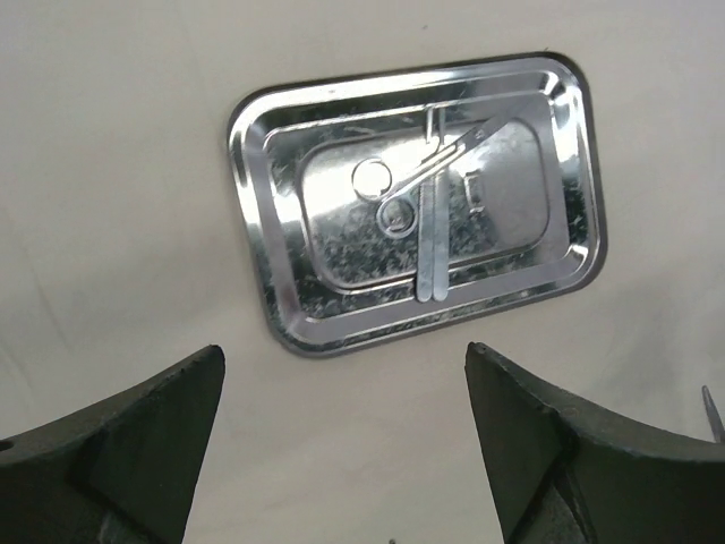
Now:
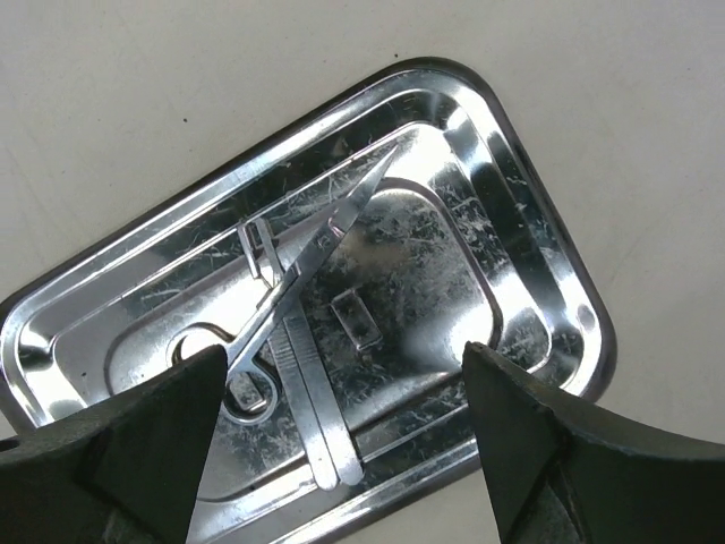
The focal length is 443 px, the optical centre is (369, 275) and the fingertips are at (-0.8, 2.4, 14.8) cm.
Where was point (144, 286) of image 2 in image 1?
[351, 120]
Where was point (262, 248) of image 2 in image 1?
[437, 126]
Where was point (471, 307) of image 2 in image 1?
[536, 212]
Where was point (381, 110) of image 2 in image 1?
[527, 75]
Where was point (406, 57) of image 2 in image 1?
[552, 50]
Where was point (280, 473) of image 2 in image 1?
[395, 280]
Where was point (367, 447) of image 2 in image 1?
[453, 279]
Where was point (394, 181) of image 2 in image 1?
[520, 120]
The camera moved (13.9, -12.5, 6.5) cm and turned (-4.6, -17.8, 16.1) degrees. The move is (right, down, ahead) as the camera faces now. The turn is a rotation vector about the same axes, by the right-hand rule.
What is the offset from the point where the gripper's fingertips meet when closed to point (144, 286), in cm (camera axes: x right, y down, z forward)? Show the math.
In image 1: (351, 120)
Lens distortion: small
Without the rotation = (351, 120) rotated by (4.6, 17.8, -16.1) degrees = (441, 67)
Shift in x = 441 - 144 = 297 px
Pixels from centre = 441 - 369 = 72 px
Depth = (focal length · move right - pixels from centre · move ahead) / shift = (443 · 13.9 - 72 · 6.5) / 297 = (6157.7 - 468) / 297 = 5689.7 / 297 = 19.2 cm
Right of the camera ≈ -9.9 cm
Down from the camera ≈ 0.5 cm
Offset = (right, down, depth) - fingertips = (-9.9, 0.5, 19.2) - (-0.8, 2.4, 14.8) = (-9.1, -1.9, 4.4) cm
Between the fingers? no
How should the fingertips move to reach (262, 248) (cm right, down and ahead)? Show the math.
In image 1: (437, 126)
Lens distortion: small
Without the rotation = (437, 126) rotated by (4.6, 17.8, -16.1) degrees = (536, 34)
Shift in x = 536 - 262 = 274 px
Pixels from centre = 536 - 369 = 167 px
Depth = (focal length · move right - pixels from centre · move ahead) / shift = (443 · 13.9 - 167 · 6.5) / 274 = (6157.7 - 1085.5) / 274 = 5072.2 / 274 = 18.5 cm
Right of the camera = (x - centre x) · depth / focal length = (262 - 369) · 18.5 / 443 = -4.5 cm
Down from the camera = (y - centre y) · depth / focal length = (248 - 275) · 18.5 / 443 = -1.1 cm
Offset = (right, down, depth) - fingertips = (-4.5, -1.1, 18.5) - (-0.8, 2.4, 14.8) = (-3.7, -3.5, 3.7) cm
Between the fingers? no
